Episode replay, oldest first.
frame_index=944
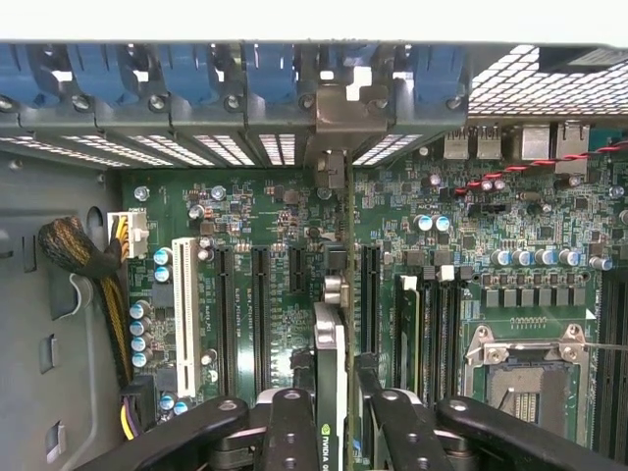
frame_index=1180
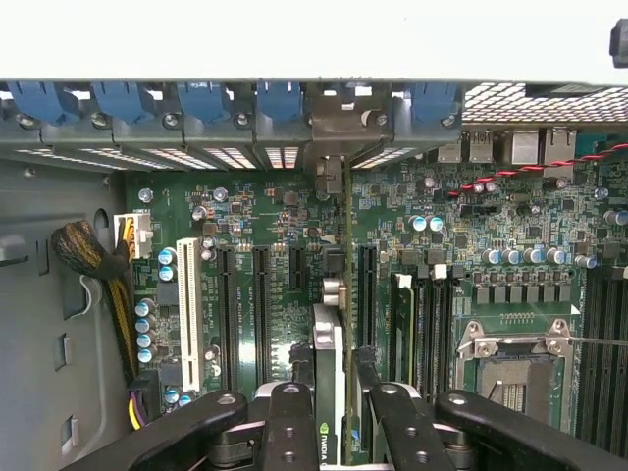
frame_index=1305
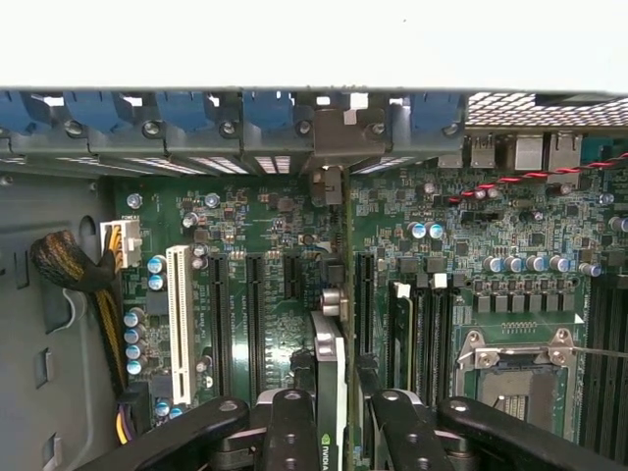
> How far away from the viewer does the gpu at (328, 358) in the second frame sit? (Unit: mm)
152
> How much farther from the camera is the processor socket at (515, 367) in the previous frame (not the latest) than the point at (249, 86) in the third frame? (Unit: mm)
174
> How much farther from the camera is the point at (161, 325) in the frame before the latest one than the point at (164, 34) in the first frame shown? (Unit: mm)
160
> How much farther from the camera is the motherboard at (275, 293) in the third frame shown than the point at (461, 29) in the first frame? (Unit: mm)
153
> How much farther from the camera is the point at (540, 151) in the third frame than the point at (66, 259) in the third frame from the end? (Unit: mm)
46
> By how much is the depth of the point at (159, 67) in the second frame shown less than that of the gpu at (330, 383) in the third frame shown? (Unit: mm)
69
